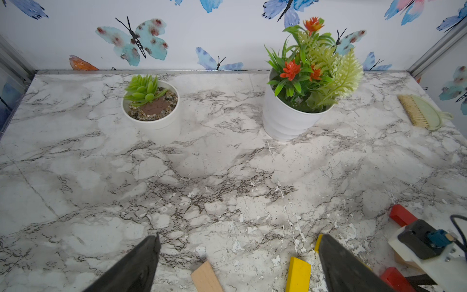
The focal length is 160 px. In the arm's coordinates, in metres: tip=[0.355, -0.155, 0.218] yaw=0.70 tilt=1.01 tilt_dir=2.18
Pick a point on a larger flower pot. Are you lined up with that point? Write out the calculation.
Larger flower pot: at (286, 123)
Going straight down, the gripper lands at: (217, 248)
Error right in the image ≈ 0.113 m
Error up in the image ≈ 0.190 m
Image right, in the arm's axes = (cos(yaw), sin(yaw)) = (cos(0.70), sin(0.70)) = (0.765, 0.644)
Image up, in the arm's axes = (-sin(yaw), cos(yaw)) = (-0.644, 0.765)
Move = error right * image right + error up * image up = 0.113 * (0.765, 0.644) + 0.190 * (-0.644, 0.765) = (-0.036, 0.218) m
New position = tip + move = (0.355, -0.155) + (-0.036, 0.218) = (0.319, 0.063) m
Distance to move = sqrt((-0.036)^2 + 0.218^2) = 0.221 m
Lined up (within 0.02 m)? 0.221 >= 0.02, so no
